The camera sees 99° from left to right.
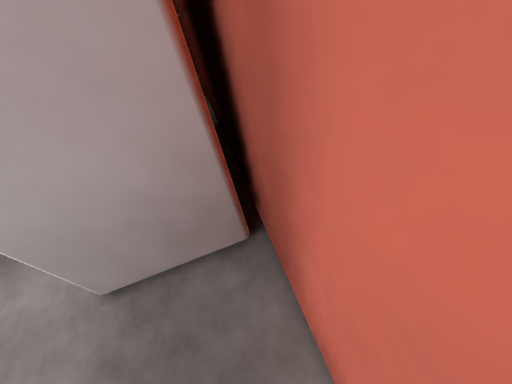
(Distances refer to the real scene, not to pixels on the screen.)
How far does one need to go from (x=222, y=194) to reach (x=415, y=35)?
2.292 feet

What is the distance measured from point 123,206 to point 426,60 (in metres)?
0.743

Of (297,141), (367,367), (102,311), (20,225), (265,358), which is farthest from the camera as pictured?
(102,311)

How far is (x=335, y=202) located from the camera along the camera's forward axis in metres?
0.233

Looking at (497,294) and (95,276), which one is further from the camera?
(95,276)

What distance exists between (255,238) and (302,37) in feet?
3.077

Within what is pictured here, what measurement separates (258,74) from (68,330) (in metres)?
1.223

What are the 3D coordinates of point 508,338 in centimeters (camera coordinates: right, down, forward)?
(12.1, 7.0, 10.5)

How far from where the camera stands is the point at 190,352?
0.795m

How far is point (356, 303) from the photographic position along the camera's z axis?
277 millimetres

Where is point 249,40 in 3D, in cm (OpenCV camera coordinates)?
(-0.9, -21.9, 31.7)

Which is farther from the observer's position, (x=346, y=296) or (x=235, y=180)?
(x=235, y=180)

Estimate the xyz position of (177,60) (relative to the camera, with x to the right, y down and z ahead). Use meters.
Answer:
(-0.160, -0.268, 0.447)

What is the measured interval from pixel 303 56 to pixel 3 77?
0.521m

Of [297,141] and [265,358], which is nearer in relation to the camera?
[297,141]

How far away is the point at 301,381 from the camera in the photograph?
2.300 ft

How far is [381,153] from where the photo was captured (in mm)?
143

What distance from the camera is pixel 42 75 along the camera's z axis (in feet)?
1.296

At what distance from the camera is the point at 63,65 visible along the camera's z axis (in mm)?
395

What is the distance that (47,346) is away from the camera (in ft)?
2.879

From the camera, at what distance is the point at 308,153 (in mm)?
256

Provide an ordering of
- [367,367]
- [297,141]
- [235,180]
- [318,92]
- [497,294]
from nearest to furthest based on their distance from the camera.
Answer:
[497,294] → [318,92] → [297,141] → [367,367] → [235,180]

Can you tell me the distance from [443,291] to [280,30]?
0.252 m
